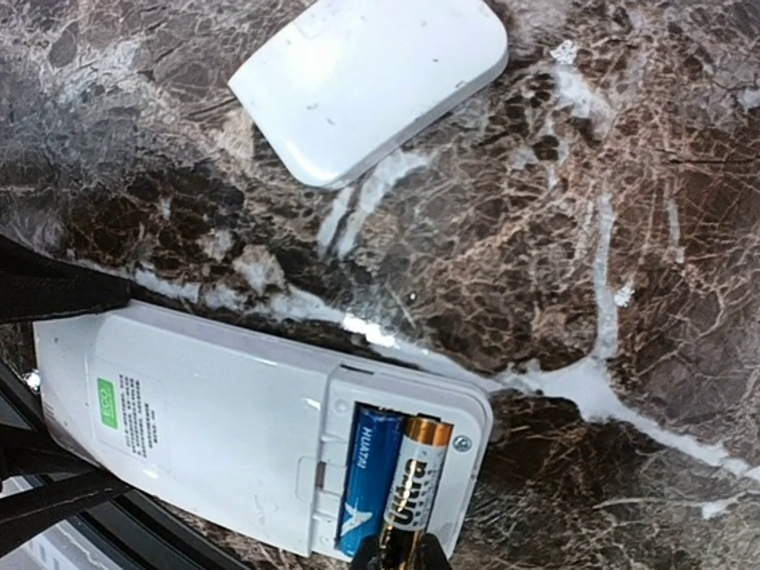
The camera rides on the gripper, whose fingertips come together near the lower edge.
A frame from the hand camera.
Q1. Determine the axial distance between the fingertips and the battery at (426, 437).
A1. ~1.2cm.

